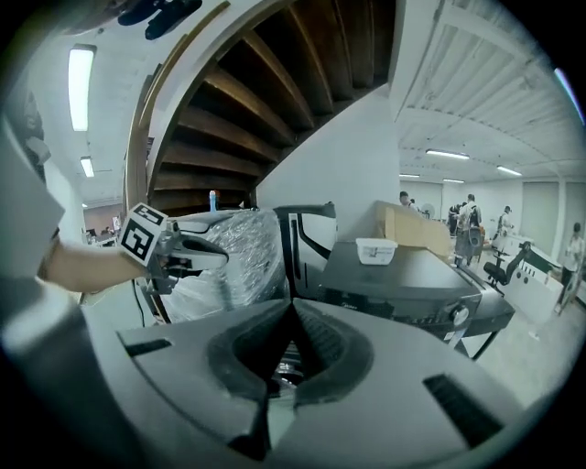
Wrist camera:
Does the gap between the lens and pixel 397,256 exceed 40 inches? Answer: No
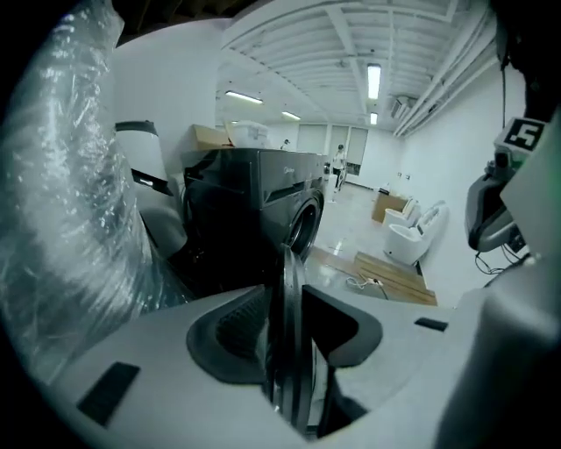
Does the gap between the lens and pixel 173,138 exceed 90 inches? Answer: No
